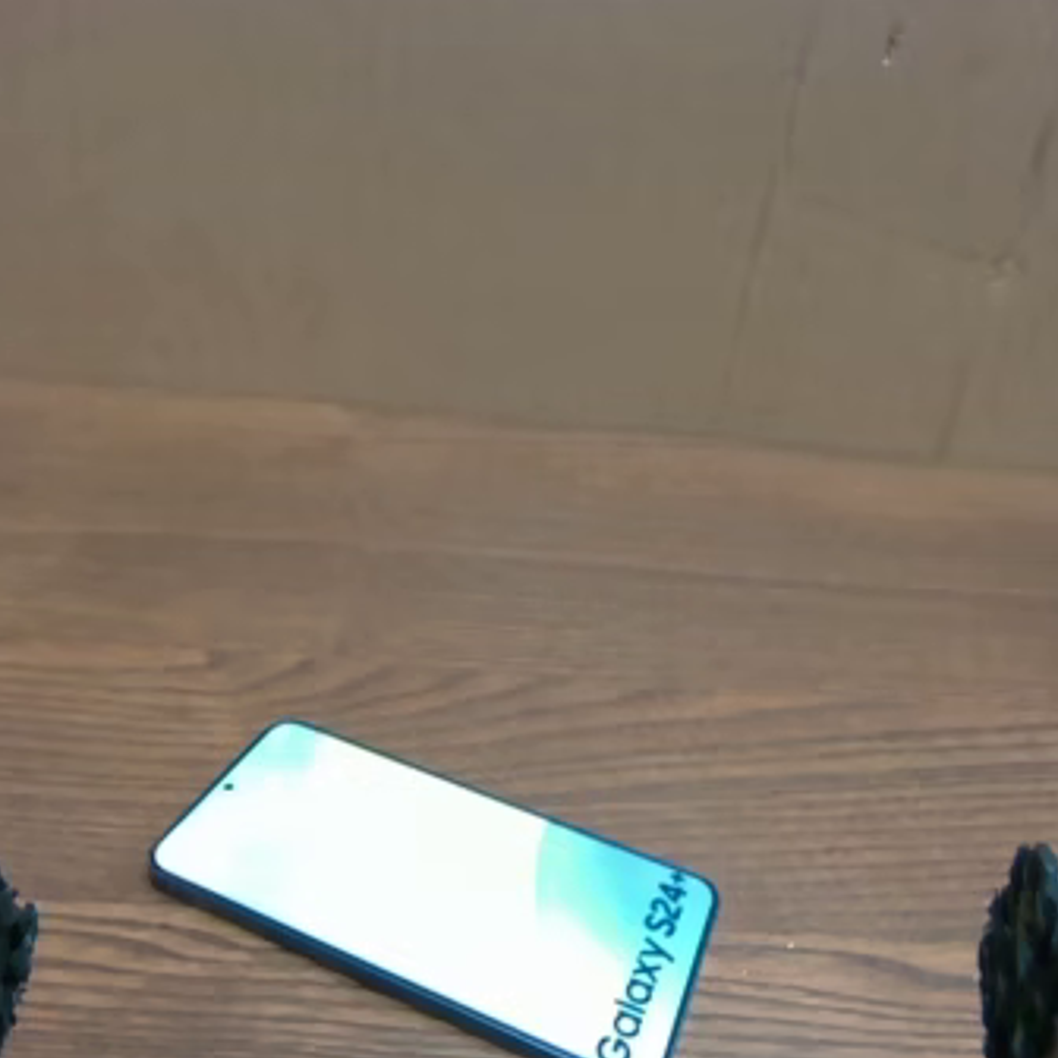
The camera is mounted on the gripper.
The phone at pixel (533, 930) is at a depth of 28.9 cm.
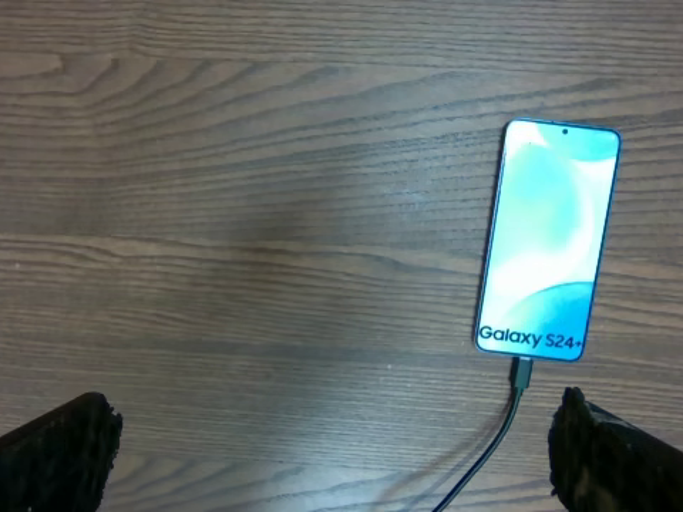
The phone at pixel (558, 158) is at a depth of 30.2 cm.
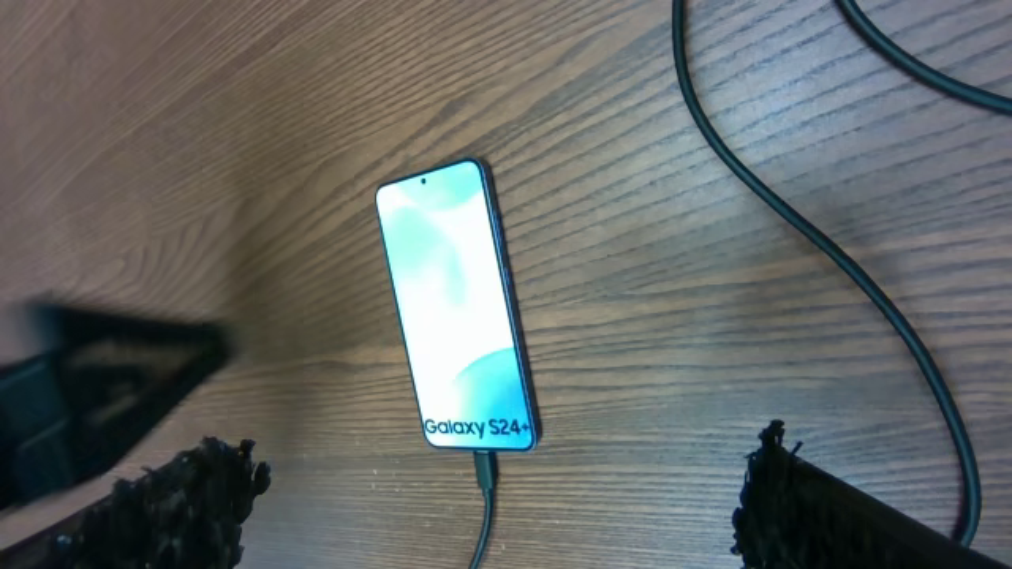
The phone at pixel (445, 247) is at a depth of 28.1 cm.
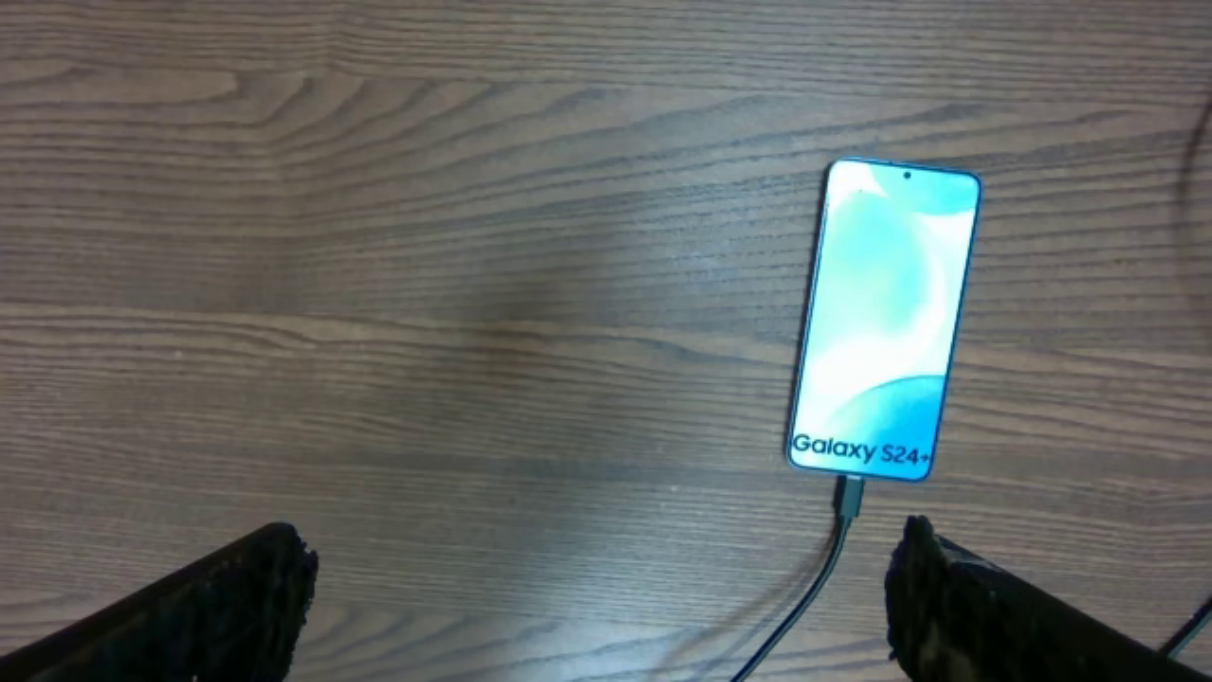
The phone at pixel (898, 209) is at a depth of 30.2 cm.
